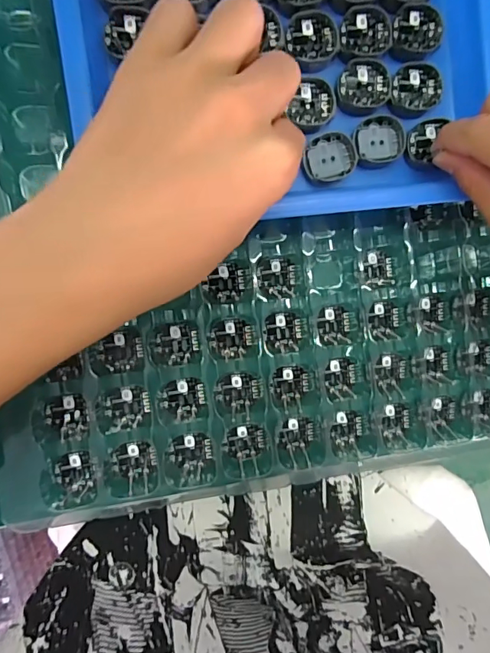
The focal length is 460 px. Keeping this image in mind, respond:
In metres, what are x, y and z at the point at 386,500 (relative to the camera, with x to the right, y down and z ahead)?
(0.115, 0.140, 0.362)

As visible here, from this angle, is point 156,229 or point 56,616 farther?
point 56,616

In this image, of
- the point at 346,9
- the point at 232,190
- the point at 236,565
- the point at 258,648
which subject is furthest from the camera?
the point at 236,565

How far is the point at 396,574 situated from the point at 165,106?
0.32m

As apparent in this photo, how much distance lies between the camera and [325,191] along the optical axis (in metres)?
0.25

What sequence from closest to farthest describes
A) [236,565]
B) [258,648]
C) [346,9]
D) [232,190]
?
[232,190], [346,9], [258,648], [236,565]

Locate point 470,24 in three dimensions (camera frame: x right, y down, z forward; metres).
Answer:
(0.123, -0.163, 0.238)

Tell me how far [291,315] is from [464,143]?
12.9 centimetres

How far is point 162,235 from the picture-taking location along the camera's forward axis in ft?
0.52

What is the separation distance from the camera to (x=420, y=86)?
0.25 m

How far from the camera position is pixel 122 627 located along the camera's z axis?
0.864ft

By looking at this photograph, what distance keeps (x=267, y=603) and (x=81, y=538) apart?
0.13 m

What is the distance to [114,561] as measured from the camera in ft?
0.96

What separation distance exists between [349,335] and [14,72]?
0.804ft

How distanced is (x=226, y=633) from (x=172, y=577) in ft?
0.16

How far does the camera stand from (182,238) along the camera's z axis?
0.524 ft

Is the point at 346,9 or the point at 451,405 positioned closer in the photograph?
the point at 346,9

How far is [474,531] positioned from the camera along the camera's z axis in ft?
1.24

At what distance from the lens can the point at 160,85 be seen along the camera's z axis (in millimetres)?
156

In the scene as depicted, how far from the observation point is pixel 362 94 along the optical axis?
0.798ft

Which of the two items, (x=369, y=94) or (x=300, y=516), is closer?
(x=369, y=94)

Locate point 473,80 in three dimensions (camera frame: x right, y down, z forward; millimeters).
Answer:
(126, -136, 243)

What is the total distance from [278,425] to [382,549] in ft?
0.51
